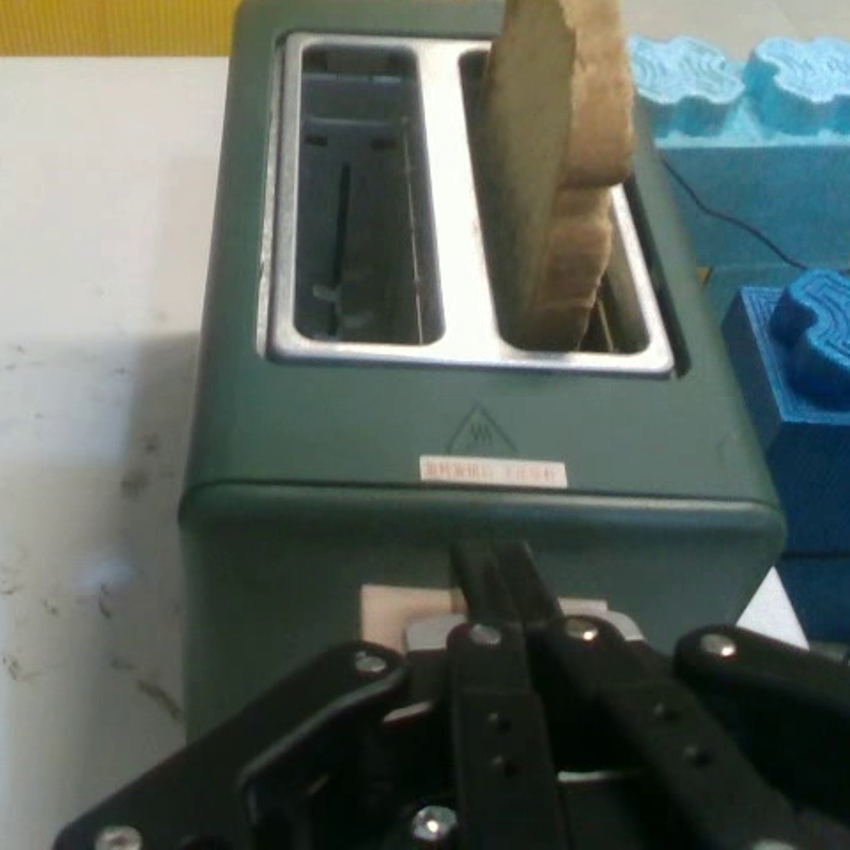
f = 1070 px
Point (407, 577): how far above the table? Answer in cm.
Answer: 13.8
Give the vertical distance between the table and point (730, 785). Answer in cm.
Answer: 23.0
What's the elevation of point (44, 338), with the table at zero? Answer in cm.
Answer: 0.0
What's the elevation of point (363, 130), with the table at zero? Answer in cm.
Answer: 13.9
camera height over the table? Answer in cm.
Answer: 32.6
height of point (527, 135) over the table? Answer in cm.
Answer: 18.0
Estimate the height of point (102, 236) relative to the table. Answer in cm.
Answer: 0.0
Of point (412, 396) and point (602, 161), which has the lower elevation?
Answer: point (412, 396)
